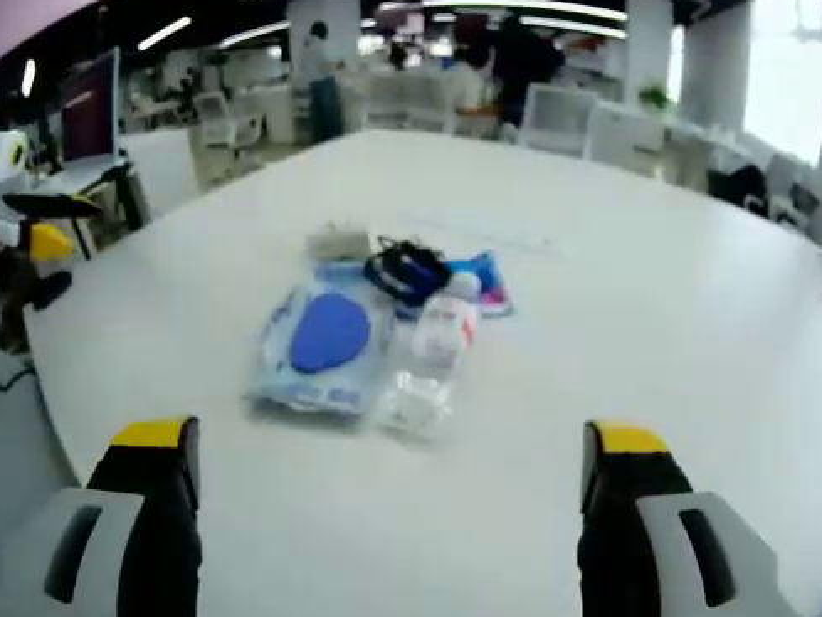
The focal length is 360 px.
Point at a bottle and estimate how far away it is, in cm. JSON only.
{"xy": [421, 394], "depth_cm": 27.7}
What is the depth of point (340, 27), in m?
4.714
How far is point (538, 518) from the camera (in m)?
0.188
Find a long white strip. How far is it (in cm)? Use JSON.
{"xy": [180, 24], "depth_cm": 405.2}
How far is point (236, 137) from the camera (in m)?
2.998
